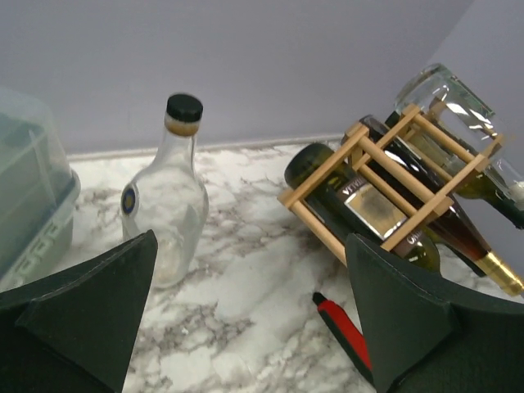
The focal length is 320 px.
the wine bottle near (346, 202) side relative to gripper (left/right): right
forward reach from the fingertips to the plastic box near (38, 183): 4.5 in
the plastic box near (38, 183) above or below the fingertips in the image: above
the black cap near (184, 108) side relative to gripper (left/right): left
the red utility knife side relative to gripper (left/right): right
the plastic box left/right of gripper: left
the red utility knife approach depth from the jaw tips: 2.4 in
